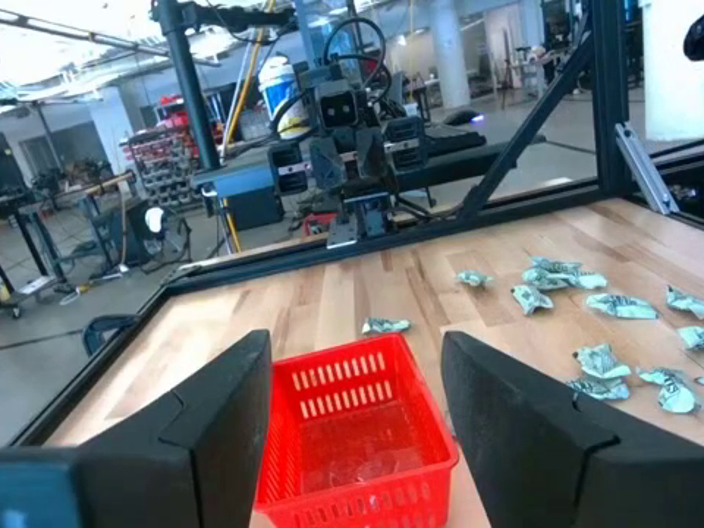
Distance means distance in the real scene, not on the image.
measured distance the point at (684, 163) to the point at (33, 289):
4.420 m
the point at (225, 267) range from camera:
0.834 m
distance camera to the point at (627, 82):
0.710 m
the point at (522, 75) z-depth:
3.879 m
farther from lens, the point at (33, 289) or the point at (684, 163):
the point at (33, 289)
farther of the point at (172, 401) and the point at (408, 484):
the point at (408, 484)
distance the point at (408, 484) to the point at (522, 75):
4.173 m
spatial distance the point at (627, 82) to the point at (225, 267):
0.685 m
